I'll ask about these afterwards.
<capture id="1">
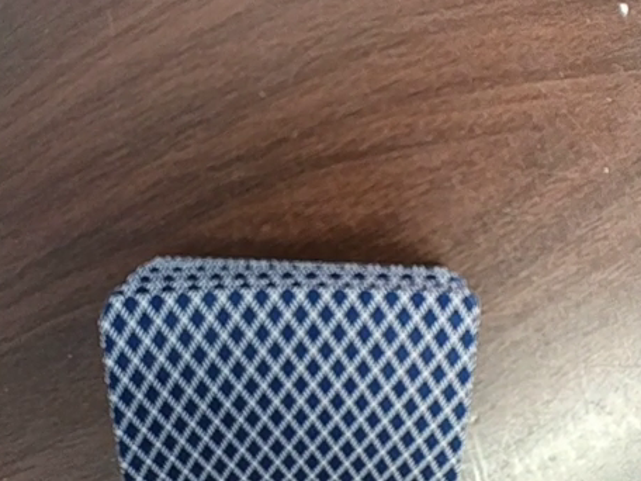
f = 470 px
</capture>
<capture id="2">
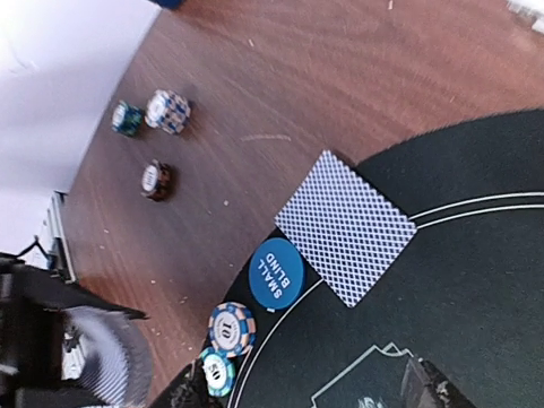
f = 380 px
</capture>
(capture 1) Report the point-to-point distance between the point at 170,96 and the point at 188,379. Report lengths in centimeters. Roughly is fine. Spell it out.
Six centimetres
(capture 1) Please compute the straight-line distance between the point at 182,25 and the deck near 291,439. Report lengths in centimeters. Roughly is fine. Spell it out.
Eight centimetres
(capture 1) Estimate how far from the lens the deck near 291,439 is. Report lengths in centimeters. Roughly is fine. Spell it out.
Seven centimetres
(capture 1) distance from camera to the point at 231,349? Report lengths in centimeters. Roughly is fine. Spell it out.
Seven centimetres
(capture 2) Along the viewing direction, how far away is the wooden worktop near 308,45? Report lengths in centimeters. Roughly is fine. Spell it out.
Twenty-nine centimetres
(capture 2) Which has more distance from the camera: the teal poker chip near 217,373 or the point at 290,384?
The teal poker chip near 217,373
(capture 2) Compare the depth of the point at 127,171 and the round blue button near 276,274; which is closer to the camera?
The round blue button near 276,274
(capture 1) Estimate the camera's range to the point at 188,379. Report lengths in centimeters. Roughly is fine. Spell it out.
Seven centimetres
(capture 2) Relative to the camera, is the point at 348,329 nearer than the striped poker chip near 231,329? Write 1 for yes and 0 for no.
1
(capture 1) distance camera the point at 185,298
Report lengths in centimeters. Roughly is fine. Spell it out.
Seven centimetres
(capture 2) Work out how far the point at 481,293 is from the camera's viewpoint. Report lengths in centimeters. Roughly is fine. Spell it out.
Seventeen centimetres
